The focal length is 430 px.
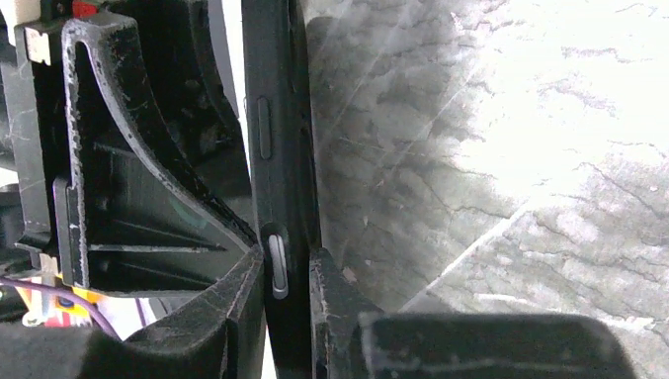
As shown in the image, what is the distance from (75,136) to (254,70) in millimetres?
57

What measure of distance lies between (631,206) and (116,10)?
6.16 inches

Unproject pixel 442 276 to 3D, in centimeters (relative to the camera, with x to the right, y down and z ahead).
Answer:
(3.7, 3.0, 15.0)

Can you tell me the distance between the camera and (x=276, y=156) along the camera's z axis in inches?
4.87

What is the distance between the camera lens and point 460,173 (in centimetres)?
14.0

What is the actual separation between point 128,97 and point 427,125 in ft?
0.311

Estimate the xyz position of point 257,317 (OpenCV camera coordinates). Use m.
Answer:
(-0.019, 0.031, 0.103)

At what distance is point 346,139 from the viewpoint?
18.2 cm

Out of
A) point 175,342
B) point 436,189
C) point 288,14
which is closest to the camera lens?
point 175,342

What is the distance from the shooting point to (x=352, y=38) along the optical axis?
0.172 metres

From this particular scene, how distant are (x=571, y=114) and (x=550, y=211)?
26mm

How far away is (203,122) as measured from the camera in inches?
7.11

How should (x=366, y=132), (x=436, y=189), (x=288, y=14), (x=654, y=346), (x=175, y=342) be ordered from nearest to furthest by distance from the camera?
(x=175, y=342) → (x=654, y=346) → (x=288, y=14) → (x=436, y=189) → (x=366, y=132)

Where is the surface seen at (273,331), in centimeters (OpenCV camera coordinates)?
(-1.8, 4.2, 12.5)

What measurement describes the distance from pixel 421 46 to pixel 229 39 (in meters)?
0.128

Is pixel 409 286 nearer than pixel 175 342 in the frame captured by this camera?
No

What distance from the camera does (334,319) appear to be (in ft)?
0.269

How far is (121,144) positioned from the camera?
0.444 feet

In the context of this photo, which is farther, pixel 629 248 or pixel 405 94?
pixel 405 94

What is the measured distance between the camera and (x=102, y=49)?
0.366 ft

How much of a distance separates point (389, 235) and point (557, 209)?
2.55 inches

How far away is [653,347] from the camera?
104 mm

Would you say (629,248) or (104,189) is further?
(104,189)
